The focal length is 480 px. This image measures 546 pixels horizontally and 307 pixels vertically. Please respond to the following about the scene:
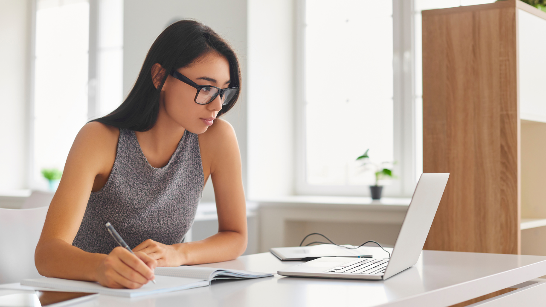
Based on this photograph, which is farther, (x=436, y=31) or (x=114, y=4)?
(x=114, y=4)

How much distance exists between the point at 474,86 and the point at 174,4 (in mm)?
1921

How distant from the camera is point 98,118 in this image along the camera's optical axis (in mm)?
1375

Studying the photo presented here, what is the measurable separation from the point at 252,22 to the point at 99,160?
179cm

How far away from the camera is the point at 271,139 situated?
2988 mm

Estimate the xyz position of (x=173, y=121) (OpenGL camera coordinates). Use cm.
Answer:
(-30, 10, -146)

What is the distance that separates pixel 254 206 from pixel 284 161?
1.57 feet

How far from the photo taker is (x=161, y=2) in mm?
3119

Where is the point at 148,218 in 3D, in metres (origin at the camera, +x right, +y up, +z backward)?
(-0.36, -0.19, -1.38)

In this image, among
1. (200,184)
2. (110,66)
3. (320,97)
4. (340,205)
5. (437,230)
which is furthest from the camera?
(110,66)

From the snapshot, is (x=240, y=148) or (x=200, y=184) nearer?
(x=200, y=184)

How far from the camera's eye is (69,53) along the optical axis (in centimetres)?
403

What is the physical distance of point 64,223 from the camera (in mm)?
1074

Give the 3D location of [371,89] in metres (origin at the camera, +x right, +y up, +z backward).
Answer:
(0.60, 0.39, -2.94)

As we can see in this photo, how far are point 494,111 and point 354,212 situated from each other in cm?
85

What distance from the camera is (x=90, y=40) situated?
387 centimetres

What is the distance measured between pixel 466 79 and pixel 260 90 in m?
1.26

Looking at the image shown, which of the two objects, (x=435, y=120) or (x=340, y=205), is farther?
(x=340, y=205)

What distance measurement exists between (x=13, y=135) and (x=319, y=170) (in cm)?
269

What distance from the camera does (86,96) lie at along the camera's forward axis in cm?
392

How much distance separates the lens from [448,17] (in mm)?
2061

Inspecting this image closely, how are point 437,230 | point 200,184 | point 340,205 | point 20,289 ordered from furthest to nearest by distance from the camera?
1. point 340,205
2. point 437,230
3. point 200,184
4. point 20,289

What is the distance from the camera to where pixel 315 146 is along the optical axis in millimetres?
3113
